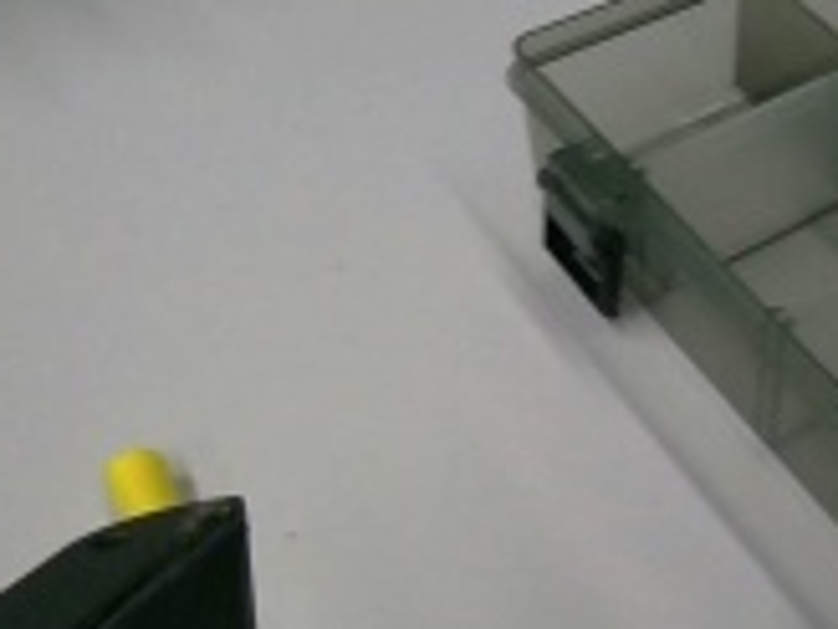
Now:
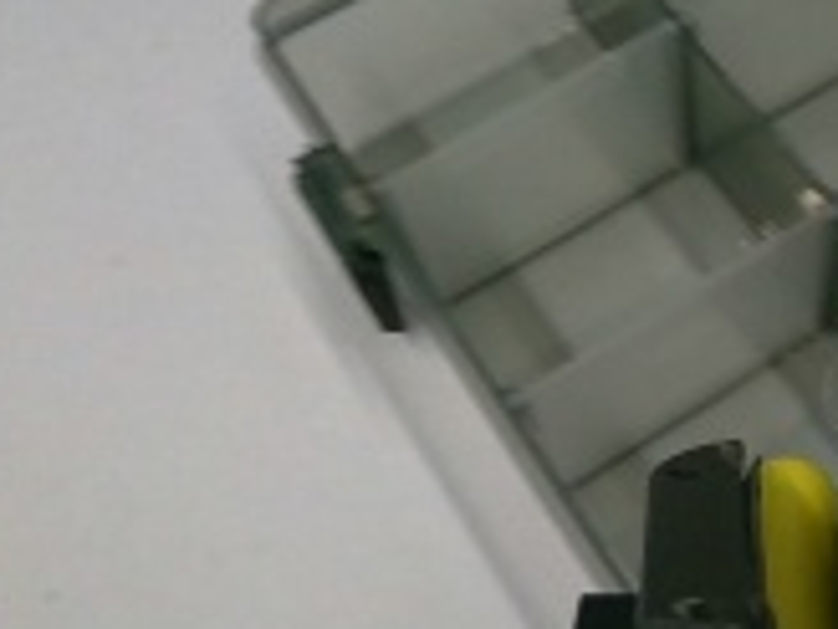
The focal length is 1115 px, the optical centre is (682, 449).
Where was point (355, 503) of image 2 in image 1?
[579, 458]
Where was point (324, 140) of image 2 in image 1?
[583, 136]
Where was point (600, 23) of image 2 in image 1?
[767, 90]
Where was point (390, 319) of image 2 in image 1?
[607, 305]
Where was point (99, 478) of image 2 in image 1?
[332, 439]
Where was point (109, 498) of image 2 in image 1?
[343, 455]
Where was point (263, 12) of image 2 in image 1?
[524, 44]
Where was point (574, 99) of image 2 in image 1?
[787, 115]
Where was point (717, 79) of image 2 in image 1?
out of view
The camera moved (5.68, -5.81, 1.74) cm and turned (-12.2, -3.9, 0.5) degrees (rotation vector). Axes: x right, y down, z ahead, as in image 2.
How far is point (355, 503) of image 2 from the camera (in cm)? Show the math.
Same point in image 1: (579, 458)
Lens distortion: small
Without the rotation = (579, 458) rotated by (12.2, 3.9, -0.5) degrees = (653, 218)
Parallax in x = 653 − 355 = 298 px
Pixels from centre = 653 − 682 = -29 px
Depth = (focal length × move right − pixels from centre × move ahead) ÷ parallax = (1115 × 5.68 − (-29) × 1.74) ÷ 298 = (6333.2 − (-50.46)) ÷ 298 = 6383.66 ÷ 298 = 21.4 cm
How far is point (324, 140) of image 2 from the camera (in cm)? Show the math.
Same point in image 1: (583, 136)
Lens distortion: small
Without the rotation = (583, 136) rotated by (12.2, 3.9, -0.5) degrees = (650, -138)
Parallax in x = 650 − 324 = 326 px
Pixels from centre = 650 − 682 = -32 px
Depth = (focal length × move right − pixels from centre × move ahead) ÷ parallax = (1115 × 5.68 − (-32) × 1.74) ÷ 326 = (6333.2 − (-55.68)) ÷ 326 = 6388.88 ÷ 326 = 19.6 cm
